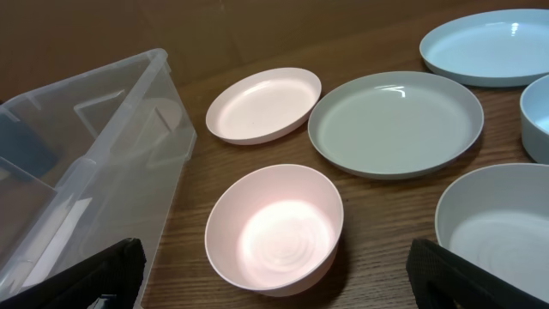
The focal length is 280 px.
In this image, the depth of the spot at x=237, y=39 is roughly 57cm.
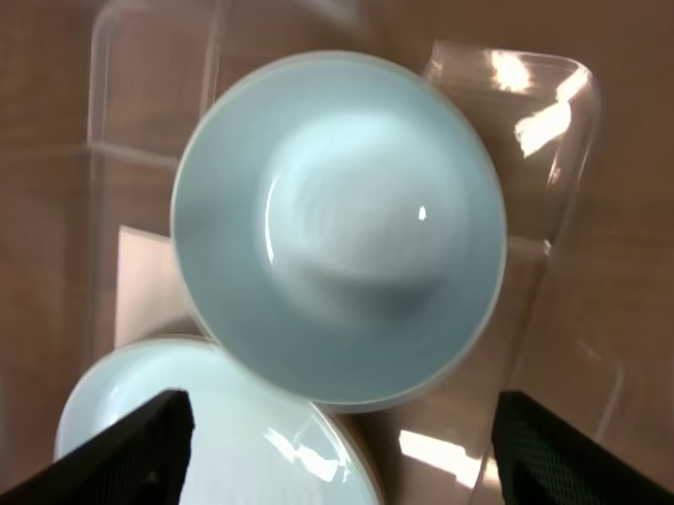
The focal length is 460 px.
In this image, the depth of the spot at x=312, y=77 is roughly 15cm.
